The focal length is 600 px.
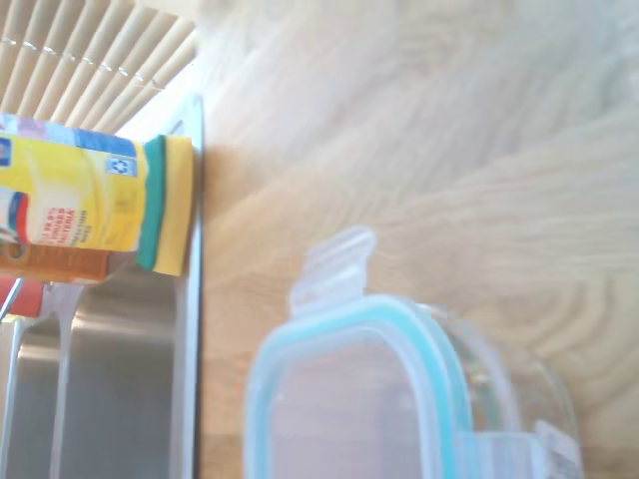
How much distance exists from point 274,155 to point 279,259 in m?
0.067

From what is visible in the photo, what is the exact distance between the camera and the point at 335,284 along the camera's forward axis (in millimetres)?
307

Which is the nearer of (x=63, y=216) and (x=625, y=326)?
(x=625, y=326)

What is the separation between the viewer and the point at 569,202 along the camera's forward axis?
203mm

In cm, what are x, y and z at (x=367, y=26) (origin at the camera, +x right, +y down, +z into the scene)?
(2.0, -10.9, 30.3)

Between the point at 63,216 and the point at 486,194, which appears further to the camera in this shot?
the point at 63,216

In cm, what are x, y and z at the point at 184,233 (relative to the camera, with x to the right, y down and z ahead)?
(-10.8, -0.8, 45.2)

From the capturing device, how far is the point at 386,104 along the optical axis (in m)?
0.286

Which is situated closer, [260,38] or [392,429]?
[392,429]

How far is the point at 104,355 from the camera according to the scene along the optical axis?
2.266 ft

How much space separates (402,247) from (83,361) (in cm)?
54.6

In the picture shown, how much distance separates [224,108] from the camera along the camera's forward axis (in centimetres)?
43.8

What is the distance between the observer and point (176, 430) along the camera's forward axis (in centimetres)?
44.1

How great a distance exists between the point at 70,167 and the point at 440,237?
1.162 ft

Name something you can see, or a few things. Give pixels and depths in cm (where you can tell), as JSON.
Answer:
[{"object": "yellow-labelled canister", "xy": [65, 210], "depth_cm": 49.0}, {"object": "glass wall", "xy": [518, 389]}]

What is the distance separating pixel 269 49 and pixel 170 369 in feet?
0.868

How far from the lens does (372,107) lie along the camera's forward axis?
0.295 m

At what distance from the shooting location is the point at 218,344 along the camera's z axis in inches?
16.21
